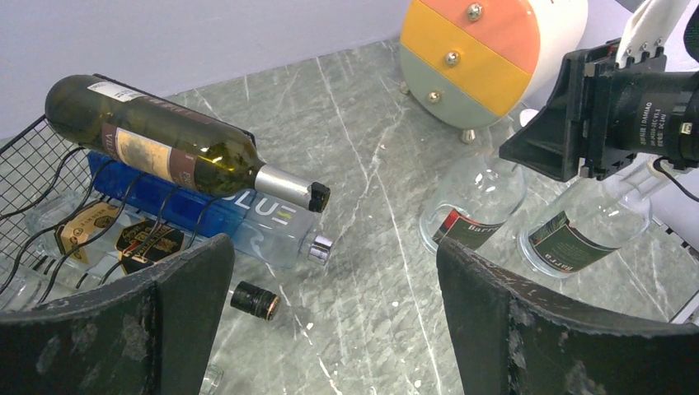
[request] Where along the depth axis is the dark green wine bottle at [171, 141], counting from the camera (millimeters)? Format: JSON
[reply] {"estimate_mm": 332}
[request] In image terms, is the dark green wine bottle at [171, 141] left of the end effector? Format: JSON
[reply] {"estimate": true}
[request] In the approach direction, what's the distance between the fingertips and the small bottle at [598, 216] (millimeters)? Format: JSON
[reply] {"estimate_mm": 168}
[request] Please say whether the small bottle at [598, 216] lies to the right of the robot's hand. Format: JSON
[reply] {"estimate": true}
